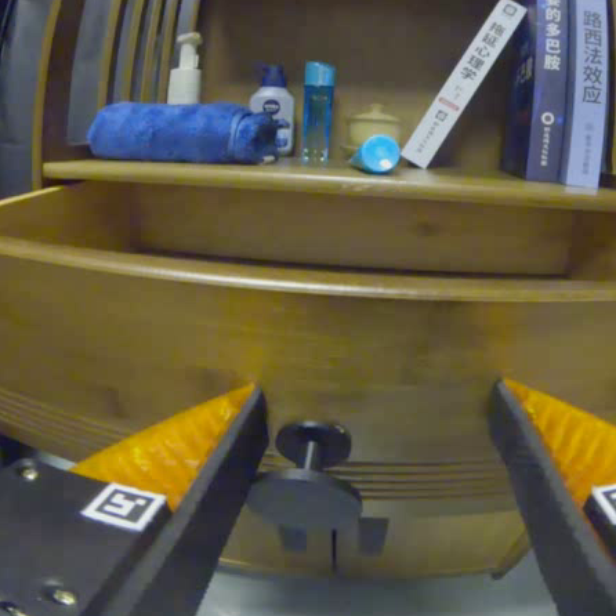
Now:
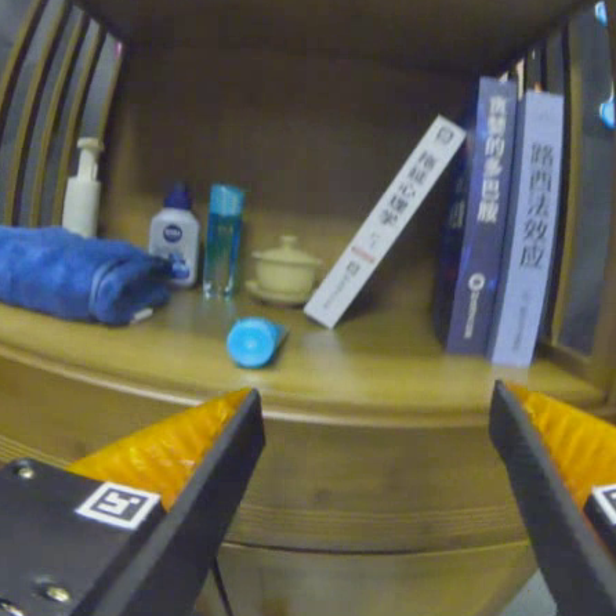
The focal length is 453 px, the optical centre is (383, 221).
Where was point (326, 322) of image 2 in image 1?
[420, 163]
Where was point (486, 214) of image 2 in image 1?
[551, 64]
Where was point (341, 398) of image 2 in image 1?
[460, 185]
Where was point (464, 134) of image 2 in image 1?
[525, 9]
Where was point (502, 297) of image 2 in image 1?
[570, 128]
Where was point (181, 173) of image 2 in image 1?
[270, 60]
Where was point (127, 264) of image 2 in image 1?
[253, 116]
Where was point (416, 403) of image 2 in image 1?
[516, 189]
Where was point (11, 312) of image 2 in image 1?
[149, 164]
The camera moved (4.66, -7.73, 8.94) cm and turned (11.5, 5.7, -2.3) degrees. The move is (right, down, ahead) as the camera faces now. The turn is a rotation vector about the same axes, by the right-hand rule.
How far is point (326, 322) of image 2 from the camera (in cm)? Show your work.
In image 1: (420, 163)
Lens distortion: too large to triangulate
Depth by eye ≈ 41.1 cm
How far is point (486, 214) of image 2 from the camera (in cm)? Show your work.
In image 1: (551, 64)
Lens distortion: too large to triangulate
Depth by eye ≈ 36.2 cm
